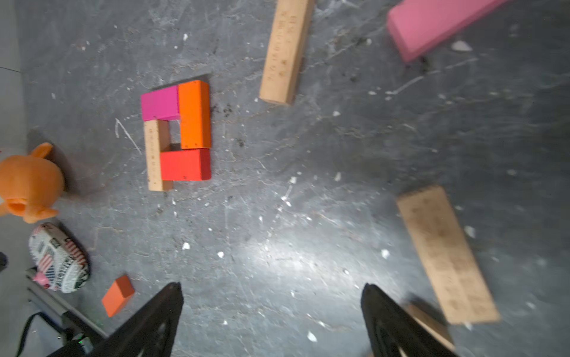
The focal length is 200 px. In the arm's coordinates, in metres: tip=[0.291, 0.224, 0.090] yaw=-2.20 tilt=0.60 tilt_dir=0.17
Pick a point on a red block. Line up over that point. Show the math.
Red block: at (185, 165)
Going straight down, the gripper lands at: (317, 238)
Offset right in the picture ≈ -0.135 m
Offset up in the picture ≈ 0.056 m
Picture right, in the arm's axes = (cos(yaw), sin(yaw)) = (cos(-2.20), sin(-2.20)) = (-0.589, -0.808)
Picture up, in the arm's axes = (-sin(yaw), cos(yaw)) = (0.808, -0.589)
Move = offset right * picture right + offset up * picture up = -0.135 * (-0.589, -0.808) + 0.056 * (0.808, -0.589) = (0.125, 0.076) m
Target = tip + move = (0.291, 0.224) + (0.125, 0.076) = (0.416, 0.300) m
Distance to move = sqrt(0.125^2 + 0.076^2) = 0.146 m
Lined up before the move (within 0.02 m)? 0.146 >= 0.02, so no
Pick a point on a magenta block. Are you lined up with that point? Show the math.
Magenta block: at (159, 102)
Going straight down, the gripper lands at: (317, 238)
Offset right in the picture ≈ -0.170 m
Offset up in the picture ≈ 0.120 m
Picture right, in the arm's axes = (cos(yaw), sin(yaw)) = (cos(-2.20), sin(-2.20)) = (-0.589, -0.808)
Picture up, in the arm's axes = (-sin(yaw), cos(yaw)) = (0.808, -0.589)
Move = offset right * picture right + offset up * picture up = -0.170 * (-0.589, -0.808) + 0.120 * (0.808, -0.589) = (0.197, 0.067) m
Target = tip + move = (0.291, 0.224) + (0.197, 0.067) = (0.488, 0.291) m
Distance to move = sqrt(0.197^2 + 0.067^2) = 0.208 m
Lined up (within 0.02 m)? 0.208 >= 0.02, so no
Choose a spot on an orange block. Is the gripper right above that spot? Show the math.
Orange block: at (193, 91)
Going straight down, the gripper lands at: (317, 238)
Offset right in the picture ≈ -0.120 m
Offset up in the picture ≈ 0.124 m
Picture right, in the arm's axes = (cos(yaw), sin(yaw)) = (cos(-2.20), sin(-2.20)) = (-0.589, -0.808)
Picture up, in the arm's axes = (-sin(yaw), cos(yaw)) = (0.808, -0.589)
Move = offset right * picture right + offset up * picture up = -0.120 * (-0.589, -0.808) + 0.124 * (0.808, -0.589) = (0.171, 0.024) m
Target = tip + move = (0.291, 0.224) + (0.171, 0.024) = (0.462, 0.248) m
Distance to move = sqrt(0.171^2 + 0.024^2) = 0.173 m
Lined up (within 0.02 m)? 0.173 >= 0.02, so no
